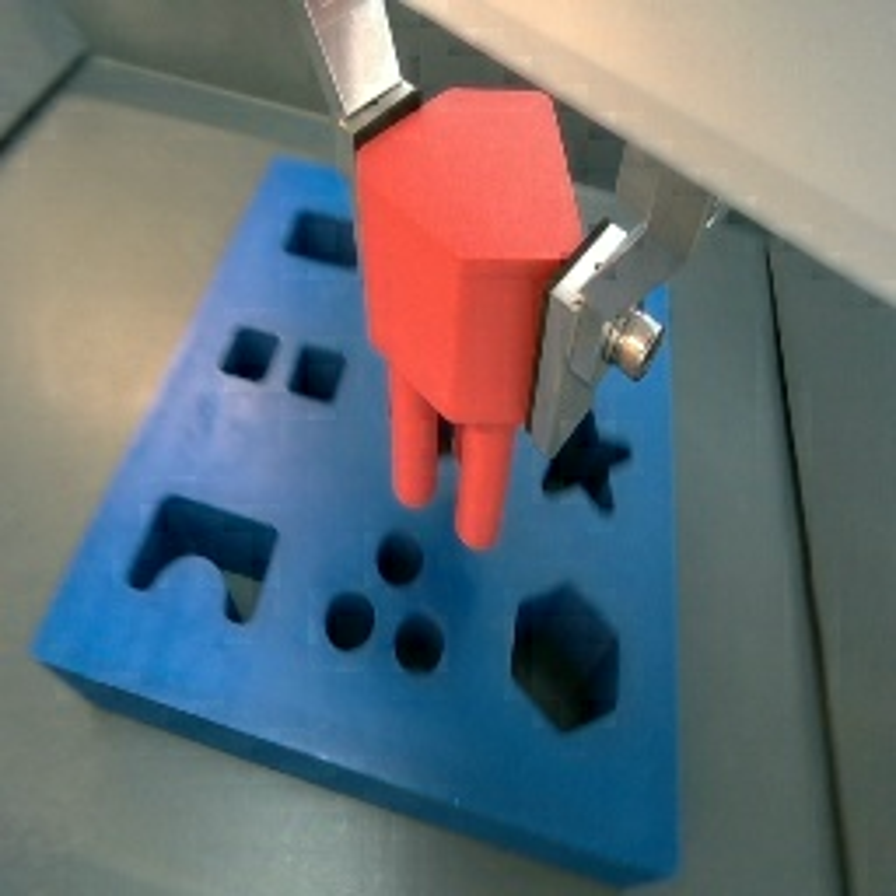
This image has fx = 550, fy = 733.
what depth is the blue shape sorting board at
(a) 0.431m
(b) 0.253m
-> (b) 0.253m
